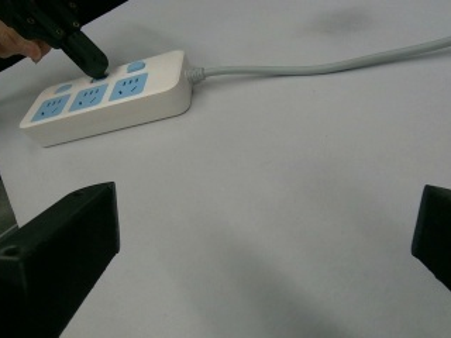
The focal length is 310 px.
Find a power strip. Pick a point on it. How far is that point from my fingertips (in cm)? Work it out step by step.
Where the fingertips would meet: pixel (257, 186), depth ≈ 11.2 cm
Power strip: pixel (85, 107), depth ≈ 27.7 cm
Forward = object depth - fingertip depth = 27.7 - 11.2 = 16.5 cm
Right of the fingertips ≈ -14.3 cm
Down from the fingertips ≈ -6.2 cm
Straight-line distance = √(forward² + right² + down²) = √(16.5² + (-14.3)² + (-6.2)²) = 22.7 cm
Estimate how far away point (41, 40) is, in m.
0.28
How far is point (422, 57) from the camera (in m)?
0.24
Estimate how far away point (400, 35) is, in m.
0.26
